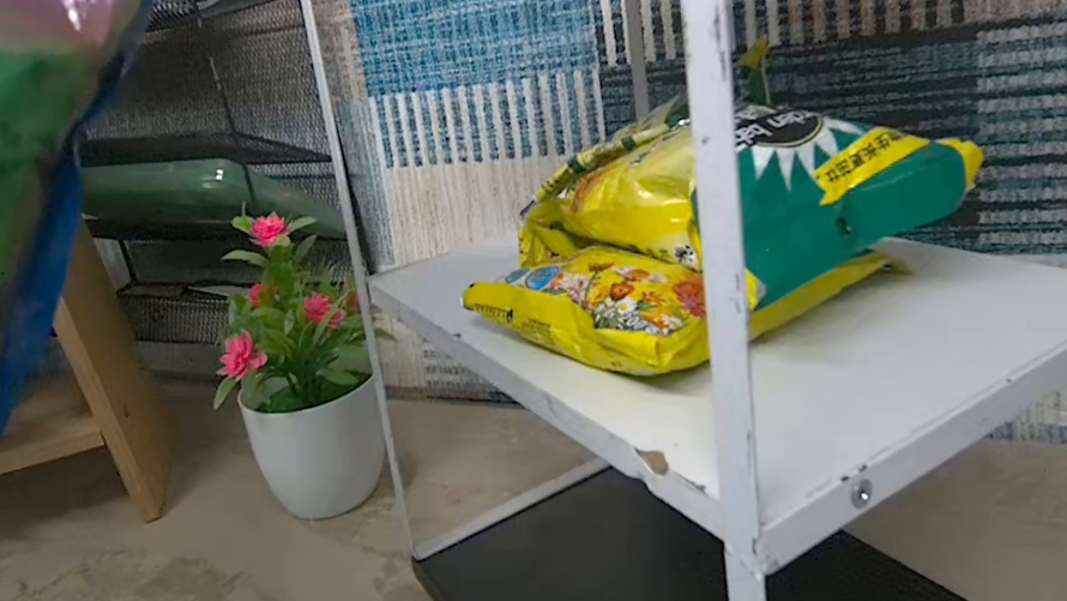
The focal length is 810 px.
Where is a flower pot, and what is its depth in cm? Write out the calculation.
Pixel: (315, 446)
Edge pixels: (259, 464), (383, 442)
Size in pixels = sqrt((383 - 259)**2 + (464 - 442)**2) = 126 px
Actual size ~ 8.5 cm
Depth = focal length * actual size / size in pixels = 810 * 8.5 / 126 = 54.6 cm
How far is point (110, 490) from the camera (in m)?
0.655
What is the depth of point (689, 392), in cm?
26.9
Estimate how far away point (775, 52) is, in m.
0.572
